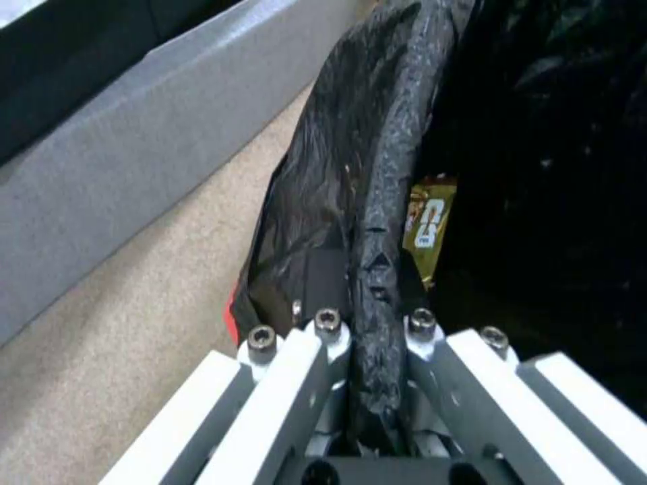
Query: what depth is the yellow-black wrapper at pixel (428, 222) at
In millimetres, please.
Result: About 232 millimetres.
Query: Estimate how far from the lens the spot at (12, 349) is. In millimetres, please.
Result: About 429 millimetres.
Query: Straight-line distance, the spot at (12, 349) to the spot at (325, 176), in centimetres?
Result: About 51.8 centimetres.
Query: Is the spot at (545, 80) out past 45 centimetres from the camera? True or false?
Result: False.
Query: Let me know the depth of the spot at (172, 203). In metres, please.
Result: About 0.549 metres.
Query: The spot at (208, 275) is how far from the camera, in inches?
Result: About 19.8 inches.
